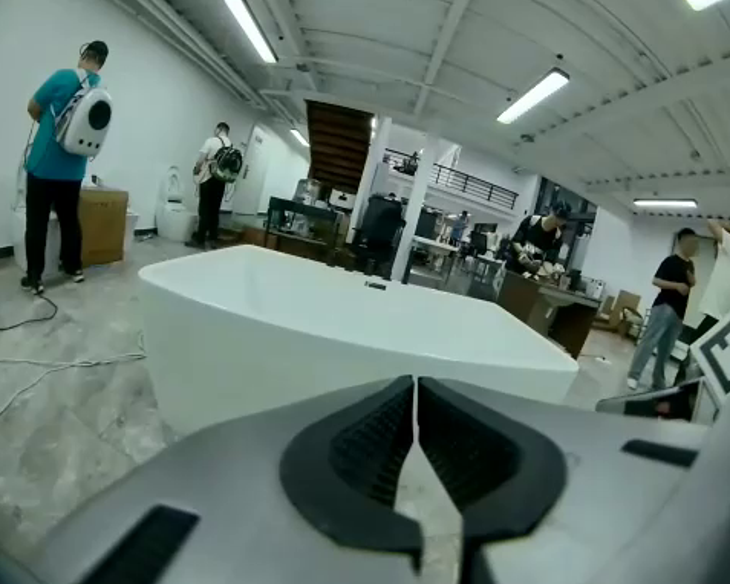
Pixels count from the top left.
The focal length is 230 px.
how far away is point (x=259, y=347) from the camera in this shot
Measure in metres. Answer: 0.57m
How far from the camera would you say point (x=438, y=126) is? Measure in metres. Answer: 3.06m
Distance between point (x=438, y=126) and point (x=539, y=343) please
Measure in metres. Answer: 3.75m
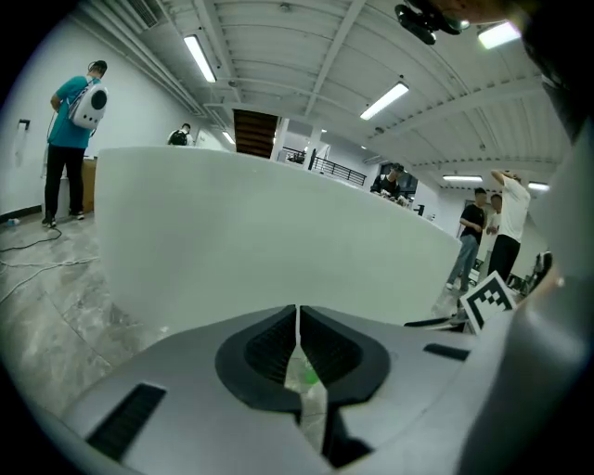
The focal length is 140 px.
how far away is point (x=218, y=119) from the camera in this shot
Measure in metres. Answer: 3.30m
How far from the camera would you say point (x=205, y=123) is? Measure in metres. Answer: 3.63m
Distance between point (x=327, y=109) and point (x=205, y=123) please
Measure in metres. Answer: 4.17m
